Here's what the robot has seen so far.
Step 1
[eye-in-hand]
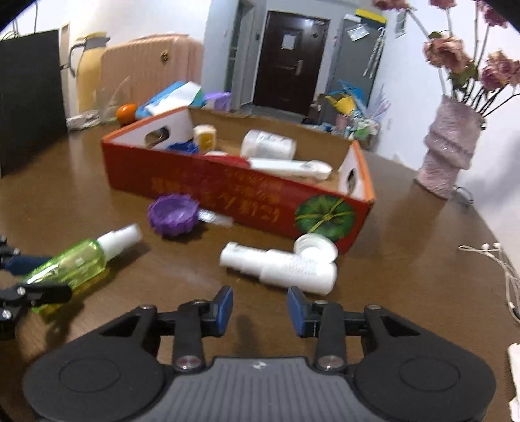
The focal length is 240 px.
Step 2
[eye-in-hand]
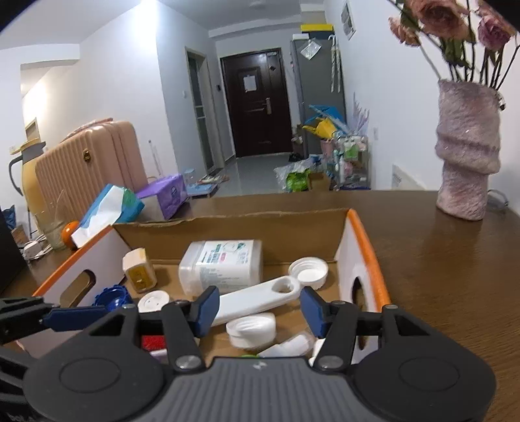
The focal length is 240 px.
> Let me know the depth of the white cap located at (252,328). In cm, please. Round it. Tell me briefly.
Close to 19 centimetres.
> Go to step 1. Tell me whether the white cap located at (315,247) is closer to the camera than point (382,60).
yes
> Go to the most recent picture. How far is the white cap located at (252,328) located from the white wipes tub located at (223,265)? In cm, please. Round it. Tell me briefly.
~7 centimetres
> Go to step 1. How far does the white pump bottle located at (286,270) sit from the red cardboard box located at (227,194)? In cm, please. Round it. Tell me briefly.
roughly 10 centimetres
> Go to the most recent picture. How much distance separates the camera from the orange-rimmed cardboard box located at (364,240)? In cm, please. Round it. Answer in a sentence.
It's 19 centimetres away.
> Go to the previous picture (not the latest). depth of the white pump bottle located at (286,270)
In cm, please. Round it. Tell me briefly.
Depth: 19 centimetres.
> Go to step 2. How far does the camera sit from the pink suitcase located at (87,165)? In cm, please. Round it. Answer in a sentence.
I'd estimate 40 centimetres.
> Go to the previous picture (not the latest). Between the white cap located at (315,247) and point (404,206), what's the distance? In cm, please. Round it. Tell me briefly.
Estimated: 26 centimetres.
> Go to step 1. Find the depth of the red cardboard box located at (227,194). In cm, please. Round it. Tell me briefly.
Somewhere near 24 centimetres.
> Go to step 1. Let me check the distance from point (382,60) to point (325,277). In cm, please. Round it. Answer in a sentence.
The distance is about 296 centimetres.
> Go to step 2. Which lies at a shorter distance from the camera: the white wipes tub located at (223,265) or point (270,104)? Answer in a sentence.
The nearer one is the white wipes tub located at (223,265).
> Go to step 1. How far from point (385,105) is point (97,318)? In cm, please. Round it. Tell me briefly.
Roughly 232 centimetres in a straight line.
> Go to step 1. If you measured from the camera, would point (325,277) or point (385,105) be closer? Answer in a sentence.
Pretty sure it's point (325,277).
